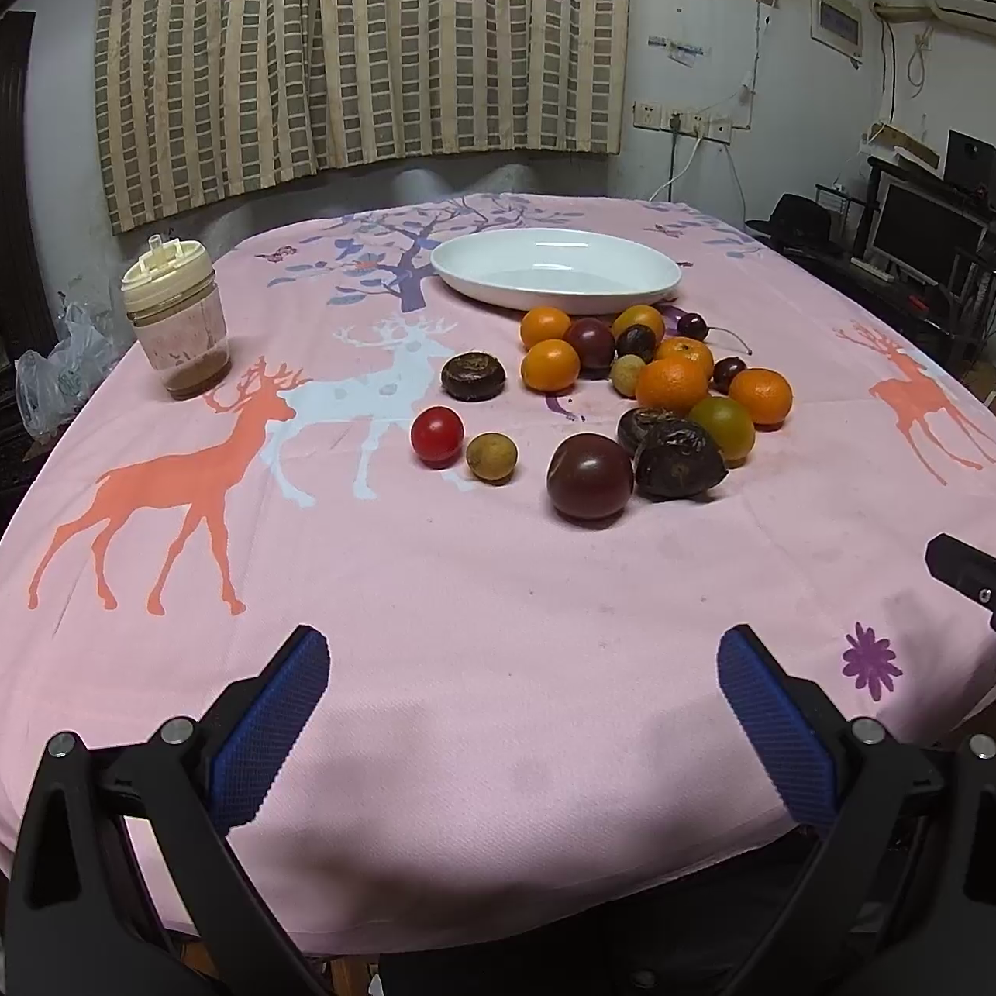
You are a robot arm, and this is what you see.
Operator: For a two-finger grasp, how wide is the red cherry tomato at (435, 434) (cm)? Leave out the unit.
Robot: 2.8
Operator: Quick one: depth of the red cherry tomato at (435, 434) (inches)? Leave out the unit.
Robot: 9.7
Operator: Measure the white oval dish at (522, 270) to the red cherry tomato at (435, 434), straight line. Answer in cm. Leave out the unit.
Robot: 32.8
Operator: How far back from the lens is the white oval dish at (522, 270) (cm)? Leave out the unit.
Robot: 48.7
